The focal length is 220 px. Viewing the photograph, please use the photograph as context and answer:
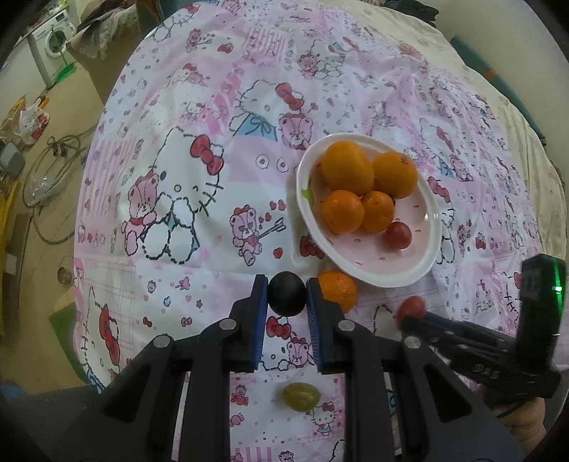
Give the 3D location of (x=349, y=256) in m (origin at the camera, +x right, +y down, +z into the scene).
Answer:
(0.064, 0.029, 0.214)

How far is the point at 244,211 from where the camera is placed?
200 millimetres

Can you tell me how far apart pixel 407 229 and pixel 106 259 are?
32.8 cm

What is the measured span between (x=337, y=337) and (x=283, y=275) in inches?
2.10

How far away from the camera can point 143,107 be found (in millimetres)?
220

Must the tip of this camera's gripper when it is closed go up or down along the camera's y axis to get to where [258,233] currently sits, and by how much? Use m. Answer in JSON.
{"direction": "up", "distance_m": 0.030}

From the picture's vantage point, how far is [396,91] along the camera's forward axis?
13.07 inches

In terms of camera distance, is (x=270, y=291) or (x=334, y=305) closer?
(x=334, y=305)

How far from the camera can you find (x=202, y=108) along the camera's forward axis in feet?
0.715

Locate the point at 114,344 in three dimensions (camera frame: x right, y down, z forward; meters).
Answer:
(-0.157, 0.107, 0.133)

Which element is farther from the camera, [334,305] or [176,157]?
[176,157]

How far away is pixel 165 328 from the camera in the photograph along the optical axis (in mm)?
147

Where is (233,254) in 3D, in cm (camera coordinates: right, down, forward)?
(-4.6, 2.3, 19.0)

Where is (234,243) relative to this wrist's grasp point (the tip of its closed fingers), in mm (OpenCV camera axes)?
(-46, -21, 62)

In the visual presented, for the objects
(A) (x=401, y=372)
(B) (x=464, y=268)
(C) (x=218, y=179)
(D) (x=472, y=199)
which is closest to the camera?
(A) (x=401, y=372)

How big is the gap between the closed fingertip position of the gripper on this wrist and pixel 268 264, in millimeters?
69

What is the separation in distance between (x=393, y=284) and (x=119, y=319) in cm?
25.9

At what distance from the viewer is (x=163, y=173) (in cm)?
18.3

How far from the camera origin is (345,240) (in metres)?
0.227

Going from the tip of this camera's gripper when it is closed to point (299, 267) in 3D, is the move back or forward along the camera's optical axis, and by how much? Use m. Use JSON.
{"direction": "forward", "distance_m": 0.073}

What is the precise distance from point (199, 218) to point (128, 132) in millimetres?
177

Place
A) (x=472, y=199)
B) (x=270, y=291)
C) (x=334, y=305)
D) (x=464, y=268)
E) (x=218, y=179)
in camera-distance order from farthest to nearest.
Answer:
1. (x=472, y=199)
2. (x=464, y=268)
3. (x=218, y=179)
4. (x=270, y=291)
5. (x=334, y=305)

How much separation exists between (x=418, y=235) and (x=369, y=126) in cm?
17.2

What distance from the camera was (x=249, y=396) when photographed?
14.6 cm

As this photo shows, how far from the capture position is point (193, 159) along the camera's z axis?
19.7 centimetres

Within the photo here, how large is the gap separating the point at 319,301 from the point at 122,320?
0.560 ft
